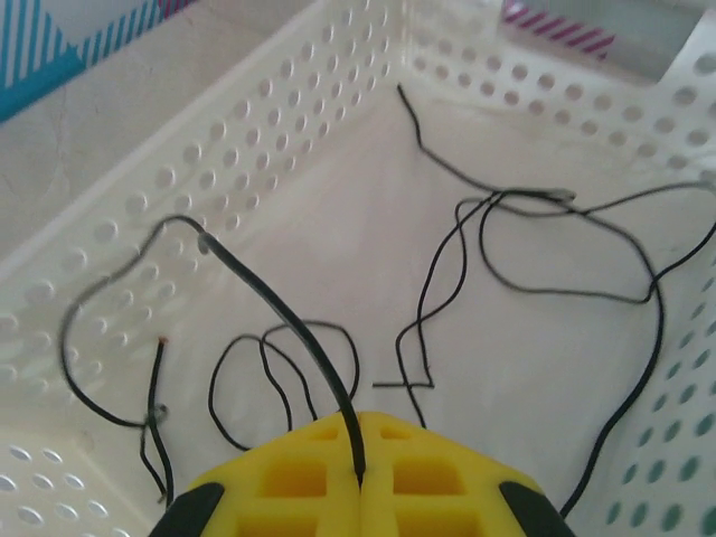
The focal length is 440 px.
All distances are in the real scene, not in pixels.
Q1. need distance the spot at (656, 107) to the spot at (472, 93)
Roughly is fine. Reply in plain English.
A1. The Euclidean distance from the spot at (656, 107) to the spot at (472, 93) measures 9cm.

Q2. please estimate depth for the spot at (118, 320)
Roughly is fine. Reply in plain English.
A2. Relative to the camera, the spot at (118, 320) sits at a depth of 18cm.

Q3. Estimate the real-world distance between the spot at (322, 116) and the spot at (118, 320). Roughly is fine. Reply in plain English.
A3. Taking depth into account, the spot at (322, 116) and the spot at (118, 320) are 14cm apart.

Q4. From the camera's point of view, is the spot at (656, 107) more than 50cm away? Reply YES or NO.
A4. NO

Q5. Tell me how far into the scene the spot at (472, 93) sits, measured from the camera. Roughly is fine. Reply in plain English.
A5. The spot at (472, 93) is at a depth of 26cm.

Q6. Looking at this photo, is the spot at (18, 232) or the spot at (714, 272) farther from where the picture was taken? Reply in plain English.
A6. Between the spot at (18, 232) and the spot at (714, 272), the more distant from the lens is the spot at (18, 232).

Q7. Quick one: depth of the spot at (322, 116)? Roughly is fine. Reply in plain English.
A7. The distance between the camera and the spot at (322, 116) comes out to 24cm.

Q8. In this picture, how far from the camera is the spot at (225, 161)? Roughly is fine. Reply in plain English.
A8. From the lens, the spot at (225, 161) is about 19cm away.

